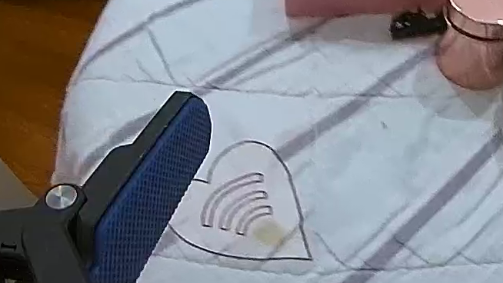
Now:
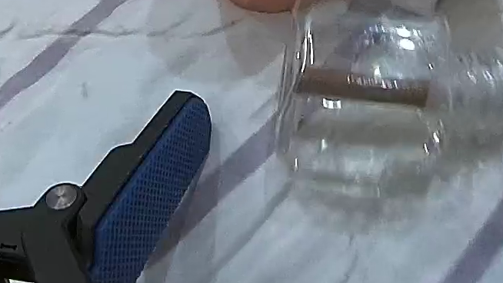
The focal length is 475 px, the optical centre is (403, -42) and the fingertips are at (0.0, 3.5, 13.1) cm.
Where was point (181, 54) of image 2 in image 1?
[441, 107]
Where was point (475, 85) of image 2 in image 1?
out of view
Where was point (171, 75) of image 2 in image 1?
[438, 117]
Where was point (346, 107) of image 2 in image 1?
out of view
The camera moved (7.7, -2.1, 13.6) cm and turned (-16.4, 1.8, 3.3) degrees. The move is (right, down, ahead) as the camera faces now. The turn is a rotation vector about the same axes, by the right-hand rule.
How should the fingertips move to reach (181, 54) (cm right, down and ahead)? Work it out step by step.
In image 1: (441, 107)
Lens distortion: too large to triangulate
Estimated depth ≈ 12.2 cm
Right of the camera ≈ -6.3 cm
Down from the camera ≈ 2.7 cm
From the fingertips = (right, down, depth) - fingertips = (-6.3, 2.7, 12.2) - (0.0, 3.5, 13.1) = (-6.3, -0.8, -0.9) cm
Between the fingers? no
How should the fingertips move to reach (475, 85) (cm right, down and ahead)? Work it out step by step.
In image 1: out of view, so can't triangulate
Estimated depth ≈ 11.2 cm
Right of the camera = (x - centre x) * depth / focal length = (475 - 403) * 11.2 / 475 = 1.7 cm
Down from the camera = (y - centre y) * depth / focal length = (85 - (-42)) * 11.2 / 475 = 3.0 cm
From the fingertips = (right, down, depth) - fingertips = (1.7, 3.0, 11.2) - (0.0, 3.5, 13.1) = (1.7, -0.5, -1.9) cm
Between the fingers? yes
